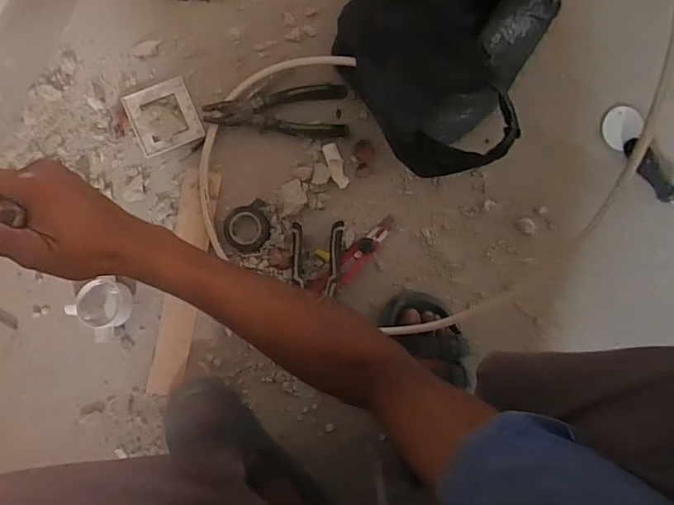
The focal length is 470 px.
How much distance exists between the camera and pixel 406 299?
2.123 feet

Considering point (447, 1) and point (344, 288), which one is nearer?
point (447, 1)

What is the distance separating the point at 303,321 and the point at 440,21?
1.125ft

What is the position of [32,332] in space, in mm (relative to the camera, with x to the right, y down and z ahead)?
(-415, 109, 634)

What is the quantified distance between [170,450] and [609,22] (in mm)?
798

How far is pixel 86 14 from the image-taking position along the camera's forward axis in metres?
0.620

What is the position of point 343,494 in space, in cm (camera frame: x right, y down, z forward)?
(0.9, 33.8, 65.0)

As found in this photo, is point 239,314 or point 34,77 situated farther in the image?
point 34,77

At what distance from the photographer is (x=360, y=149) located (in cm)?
64.7

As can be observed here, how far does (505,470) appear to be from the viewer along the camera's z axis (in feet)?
0.928

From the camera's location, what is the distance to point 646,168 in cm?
65.4

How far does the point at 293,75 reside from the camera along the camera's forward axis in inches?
24.94

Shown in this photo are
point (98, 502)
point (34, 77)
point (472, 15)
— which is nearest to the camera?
point (98, 502)

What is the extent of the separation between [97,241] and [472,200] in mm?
489

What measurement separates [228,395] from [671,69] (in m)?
0.621

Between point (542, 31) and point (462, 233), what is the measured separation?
27.2 centimetres

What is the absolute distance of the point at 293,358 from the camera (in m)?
0.413

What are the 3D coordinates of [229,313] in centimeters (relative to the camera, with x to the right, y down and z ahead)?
(-9.1, 5.2, 39.2)

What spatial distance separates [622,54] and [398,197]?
309mm

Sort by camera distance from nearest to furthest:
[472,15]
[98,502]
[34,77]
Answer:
[98,502]
[472,15]
[34,77]

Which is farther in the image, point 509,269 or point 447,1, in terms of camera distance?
point 509,269

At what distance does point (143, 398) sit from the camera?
0.646m

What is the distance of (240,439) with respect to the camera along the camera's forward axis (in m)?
0.647
